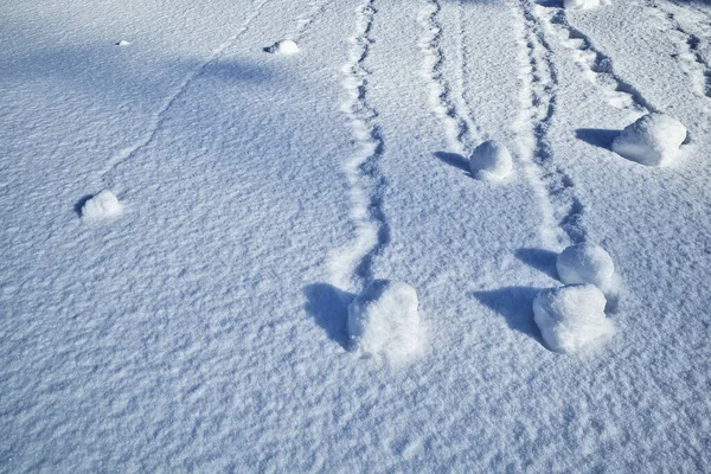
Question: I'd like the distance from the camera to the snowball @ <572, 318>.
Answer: Roughly 100.3 centimetres.

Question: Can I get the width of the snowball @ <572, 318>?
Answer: About 16.0 centimetres across.

